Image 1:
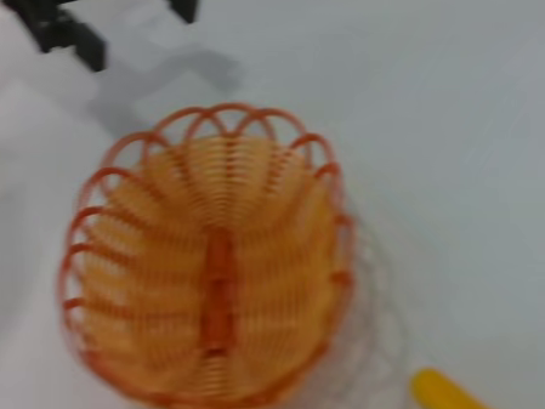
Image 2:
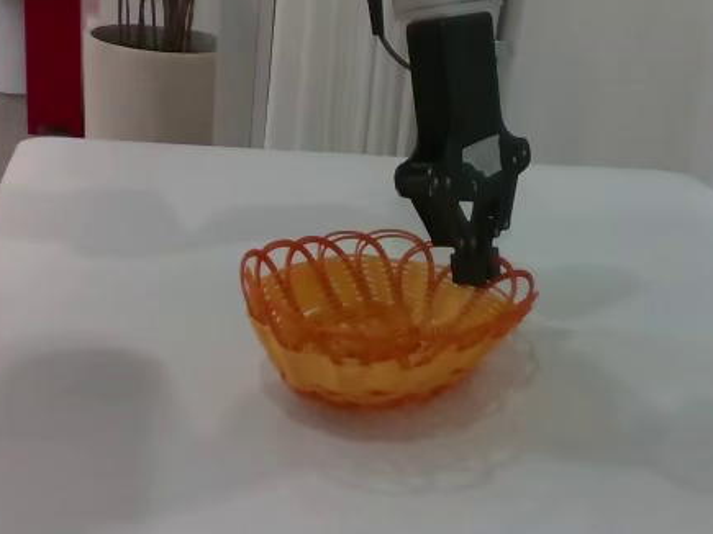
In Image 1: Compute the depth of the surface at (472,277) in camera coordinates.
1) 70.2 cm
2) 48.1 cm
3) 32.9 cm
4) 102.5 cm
3)
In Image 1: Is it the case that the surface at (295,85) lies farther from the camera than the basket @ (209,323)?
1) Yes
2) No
1)
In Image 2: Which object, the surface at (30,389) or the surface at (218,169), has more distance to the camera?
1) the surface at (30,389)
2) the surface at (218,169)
2)
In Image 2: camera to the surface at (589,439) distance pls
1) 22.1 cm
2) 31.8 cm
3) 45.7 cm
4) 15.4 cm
3)
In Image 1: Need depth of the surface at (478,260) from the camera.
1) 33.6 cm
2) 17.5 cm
1)
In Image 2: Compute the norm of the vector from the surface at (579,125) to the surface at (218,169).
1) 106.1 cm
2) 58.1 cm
1)
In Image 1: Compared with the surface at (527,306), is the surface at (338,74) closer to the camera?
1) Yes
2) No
2)
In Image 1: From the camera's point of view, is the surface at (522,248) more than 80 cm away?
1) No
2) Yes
1)
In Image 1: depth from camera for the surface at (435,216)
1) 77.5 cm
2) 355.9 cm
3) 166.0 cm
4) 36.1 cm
4)
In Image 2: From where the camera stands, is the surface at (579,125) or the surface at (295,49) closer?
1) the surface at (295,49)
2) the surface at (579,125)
2)
